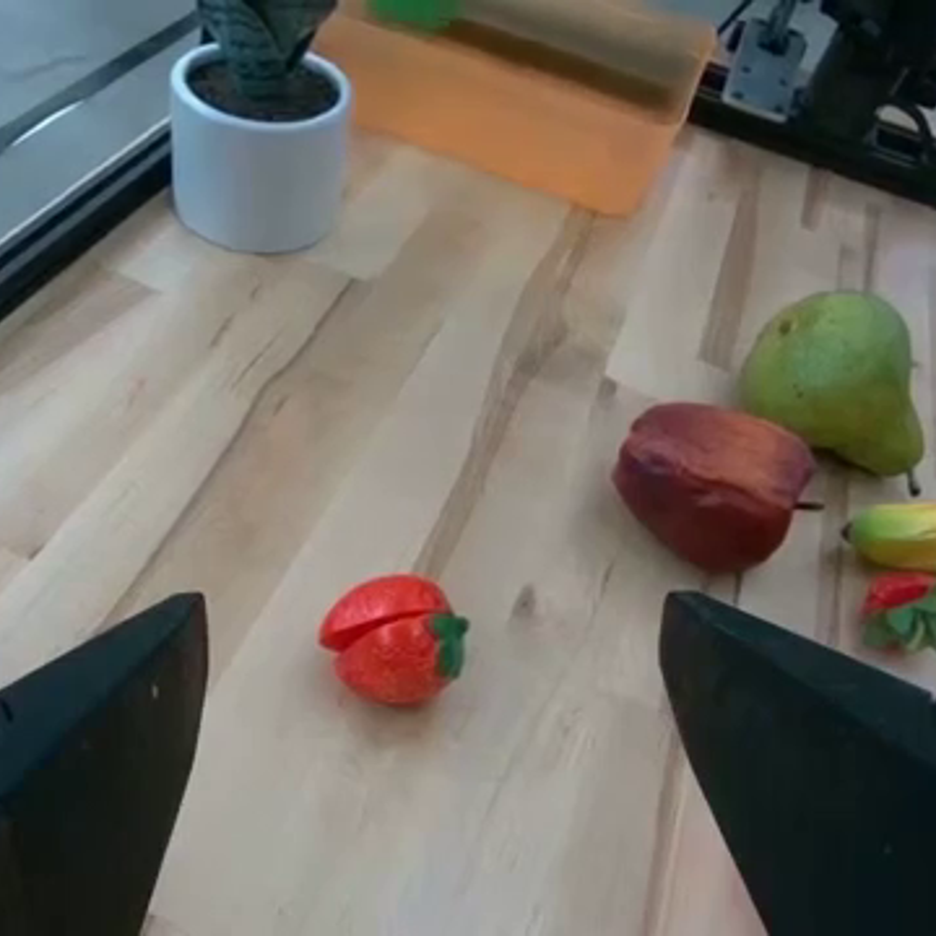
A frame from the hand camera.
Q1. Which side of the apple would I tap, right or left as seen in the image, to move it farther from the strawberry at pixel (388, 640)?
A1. Left.

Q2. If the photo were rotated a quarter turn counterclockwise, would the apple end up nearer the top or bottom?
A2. Top.

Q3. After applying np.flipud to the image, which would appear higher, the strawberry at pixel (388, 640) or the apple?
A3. The strawberry.

